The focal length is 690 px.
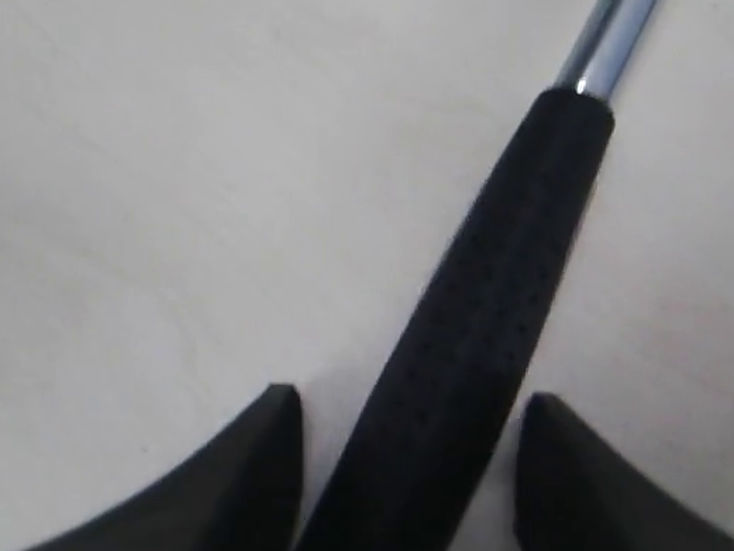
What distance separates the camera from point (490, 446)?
0.122 metres

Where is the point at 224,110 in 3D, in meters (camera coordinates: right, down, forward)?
(-0.032, -0.037, 0.156)

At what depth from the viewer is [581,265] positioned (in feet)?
0.471

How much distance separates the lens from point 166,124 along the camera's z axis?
15.5 cm

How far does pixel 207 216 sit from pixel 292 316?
0.094ft

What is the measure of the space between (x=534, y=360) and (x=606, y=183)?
0.144 ft

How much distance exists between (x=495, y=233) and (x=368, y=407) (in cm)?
4.1

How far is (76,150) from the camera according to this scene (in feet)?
0.498

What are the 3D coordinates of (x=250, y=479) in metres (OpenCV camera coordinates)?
(-0.014, 0.025, 0.086)

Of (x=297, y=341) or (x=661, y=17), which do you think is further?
(x=661, y=17)

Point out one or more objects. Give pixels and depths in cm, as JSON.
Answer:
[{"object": "hammer", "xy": [488, 338], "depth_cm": 12.4}]

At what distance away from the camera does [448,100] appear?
0.518 ft

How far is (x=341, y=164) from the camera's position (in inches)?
5.97

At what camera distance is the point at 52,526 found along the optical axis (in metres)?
0.126

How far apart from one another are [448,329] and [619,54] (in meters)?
0.081

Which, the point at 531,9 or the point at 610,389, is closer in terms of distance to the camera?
the point at 610,389

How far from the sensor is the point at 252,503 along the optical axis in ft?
0.259

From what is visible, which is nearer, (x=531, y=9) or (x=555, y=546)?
(x=555, y=546)
